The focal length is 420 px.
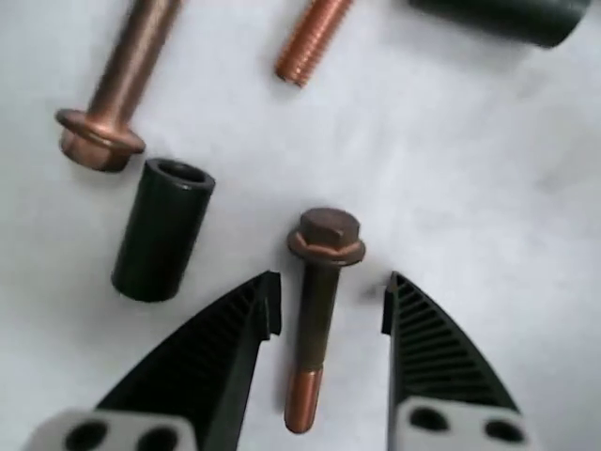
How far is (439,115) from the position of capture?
11.7 centimetres

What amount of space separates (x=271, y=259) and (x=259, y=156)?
33mm

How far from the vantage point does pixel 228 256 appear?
0.436ft

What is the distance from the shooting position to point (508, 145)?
0.12 m

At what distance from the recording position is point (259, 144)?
0.12 meters

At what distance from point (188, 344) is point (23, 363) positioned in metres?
0.08

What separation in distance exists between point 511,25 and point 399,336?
3.10 inches

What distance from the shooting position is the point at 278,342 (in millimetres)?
145

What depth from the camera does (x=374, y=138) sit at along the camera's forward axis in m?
0.12

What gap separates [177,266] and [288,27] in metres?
0.07

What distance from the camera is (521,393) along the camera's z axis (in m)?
0.15

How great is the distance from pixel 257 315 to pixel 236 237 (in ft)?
0.09

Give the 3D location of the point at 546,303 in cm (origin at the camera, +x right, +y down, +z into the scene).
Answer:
(7.8, 2.5, 13.5)

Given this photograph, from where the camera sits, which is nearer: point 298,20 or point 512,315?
point 298,20

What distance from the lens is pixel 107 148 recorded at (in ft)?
0.36

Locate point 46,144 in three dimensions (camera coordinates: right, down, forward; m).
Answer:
(-0.071, -0.023, 0.119)

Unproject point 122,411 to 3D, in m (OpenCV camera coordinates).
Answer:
(-0.035, 0.036, 0.083)

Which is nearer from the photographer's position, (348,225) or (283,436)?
(348,225)

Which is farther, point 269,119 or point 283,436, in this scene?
point 283,436

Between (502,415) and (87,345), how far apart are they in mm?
127

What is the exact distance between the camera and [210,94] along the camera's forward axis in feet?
0.38
